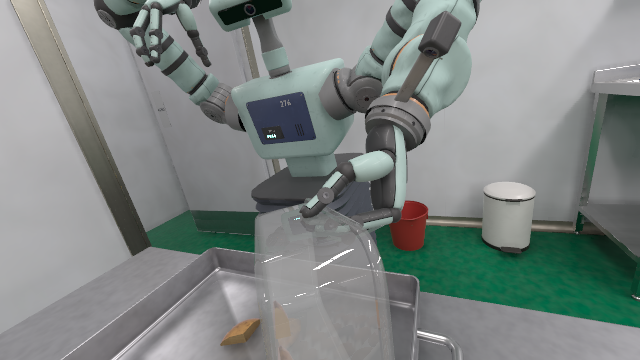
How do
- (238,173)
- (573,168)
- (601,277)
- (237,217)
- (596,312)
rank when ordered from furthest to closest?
(237,217) → (238,173) → (573,168) → (601,277) → (596,312)

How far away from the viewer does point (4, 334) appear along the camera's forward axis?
1.295 feet

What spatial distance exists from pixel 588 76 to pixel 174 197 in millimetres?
3724

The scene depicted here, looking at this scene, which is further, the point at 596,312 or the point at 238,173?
the point at 238,173

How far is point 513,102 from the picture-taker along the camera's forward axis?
1.467m

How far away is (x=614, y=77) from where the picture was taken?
1.257m

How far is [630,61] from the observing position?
4.025 ft

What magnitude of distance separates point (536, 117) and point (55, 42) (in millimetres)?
2270

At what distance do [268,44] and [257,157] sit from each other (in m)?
1.313

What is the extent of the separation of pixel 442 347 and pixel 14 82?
4.154 feet

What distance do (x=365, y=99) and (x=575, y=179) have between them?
1710 millimetres

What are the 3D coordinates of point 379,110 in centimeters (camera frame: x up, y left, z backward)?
(6.6, -5.7, -23.2)

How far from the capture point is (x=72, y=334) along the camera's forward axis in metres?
0.370

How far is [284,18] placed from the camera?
6.016ft

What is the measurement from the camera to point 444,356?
0.833ft

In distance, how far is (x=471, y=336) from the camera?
269 millimetres

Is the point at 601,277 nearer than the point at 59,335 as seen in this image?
No

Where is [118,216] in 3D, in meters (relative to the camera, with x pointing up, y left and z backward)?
(-0.146, 0.808, -0.977)

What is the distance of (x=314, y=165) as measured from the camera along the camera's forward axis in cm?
78.1

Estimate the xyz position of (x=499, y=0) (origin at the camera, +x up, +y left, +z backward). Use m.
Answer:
(0.986, -0.986, -1.339)

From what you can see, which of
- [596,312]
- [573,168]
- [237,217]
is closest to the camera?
[596,312]

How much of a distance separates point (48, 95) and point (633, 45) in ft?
8.252

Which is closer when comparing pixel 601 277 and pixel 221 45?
pixel 601 277
